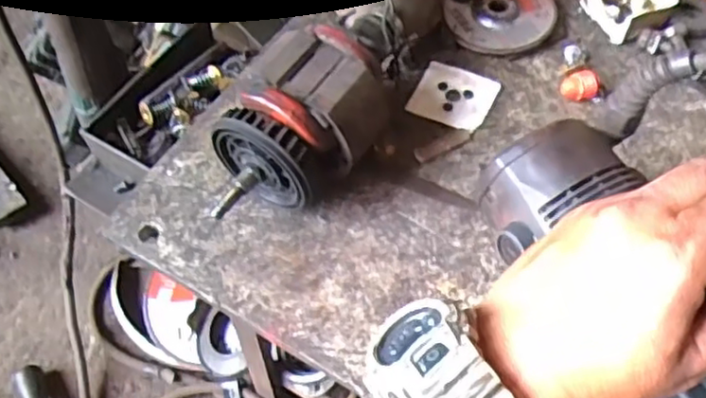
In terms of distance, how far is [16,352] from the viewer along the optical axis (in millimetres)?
720

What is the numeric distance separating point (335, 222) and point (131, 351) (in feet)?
1.172

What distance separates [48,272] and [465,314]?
619 millimetres

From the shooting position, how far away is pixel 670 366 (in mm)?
262

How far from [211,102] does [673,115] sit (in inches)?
14.08

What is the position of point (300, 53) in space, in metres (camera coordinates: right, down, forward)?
(-0.034, -0.094, 0.446)

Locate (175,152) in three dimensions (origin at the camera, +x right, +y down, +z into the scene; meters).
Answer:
(-0.129, -0.034, 0.499)

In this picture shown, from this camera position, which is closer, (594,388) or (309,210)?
(594,388)

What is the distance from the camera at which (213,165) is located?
494 mm

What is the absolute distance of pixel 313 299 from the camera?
44.1 cm

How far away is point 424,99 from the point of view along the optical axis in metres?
0.527

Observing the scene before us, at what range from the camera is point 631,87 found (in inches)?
15.82

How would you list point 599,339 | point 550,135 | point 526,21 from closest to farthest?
point 599,339 → point 550,135 → point 526,21

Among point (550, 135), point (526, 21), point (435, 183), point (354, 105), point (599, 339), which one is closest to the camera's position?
point (599, 339)

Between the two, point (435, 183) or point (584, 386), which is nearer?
point (584, 386)

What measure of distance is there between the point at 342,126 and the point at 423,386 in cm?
20.5

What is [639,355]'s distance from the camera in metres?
0.260

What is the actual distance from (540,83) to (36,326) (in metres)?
0.571

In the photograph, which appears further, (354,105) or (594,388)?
(354,105)

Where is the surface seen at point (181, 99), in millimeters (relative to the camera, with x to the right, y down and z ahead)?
(-137, -80, 549)

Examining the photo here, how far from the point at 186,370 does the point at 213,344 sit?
0.060m

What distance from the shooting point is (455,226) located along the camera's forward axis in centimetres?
47.2

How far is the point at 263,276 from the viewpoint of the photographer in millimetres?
449
